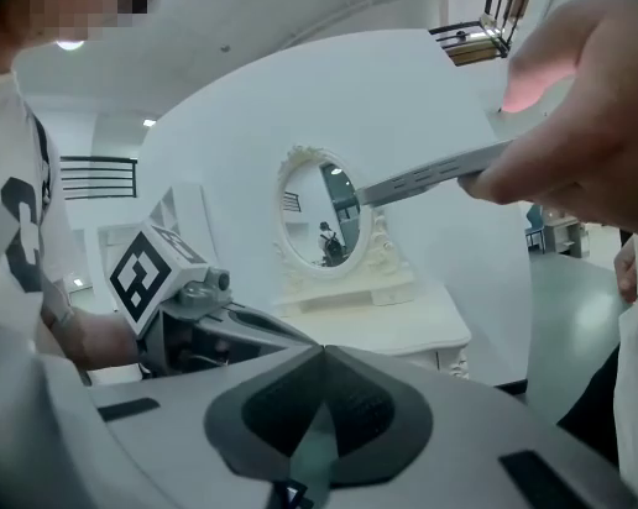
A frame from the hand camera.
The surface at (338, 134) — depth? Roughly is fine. 33 in from the camera.
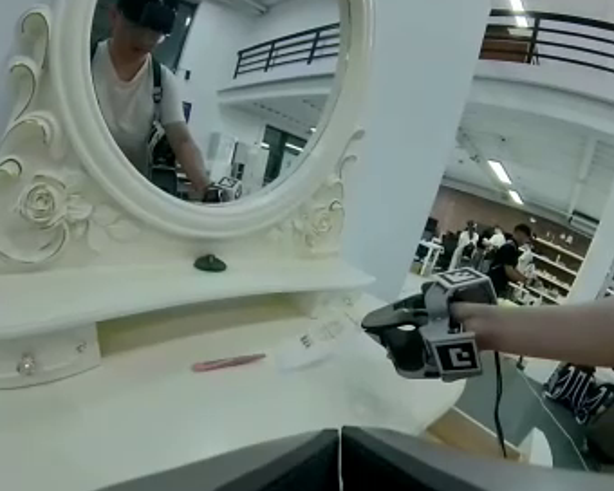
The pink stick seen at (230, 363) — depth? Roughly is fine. 15 in from the camera.
